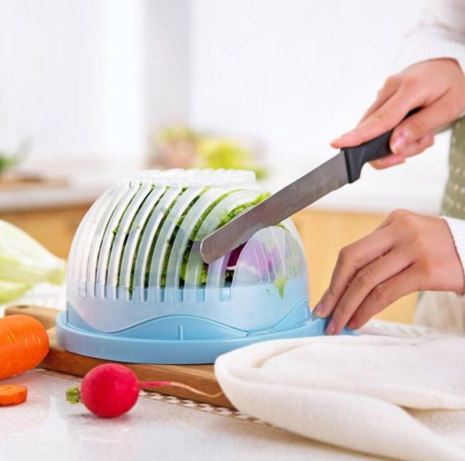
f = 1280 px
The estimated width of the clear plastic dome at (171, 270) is 18.1 cm.
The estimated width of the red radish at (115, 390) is 3.6 cm.
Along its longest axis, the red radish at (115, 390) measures 10.6 cm.
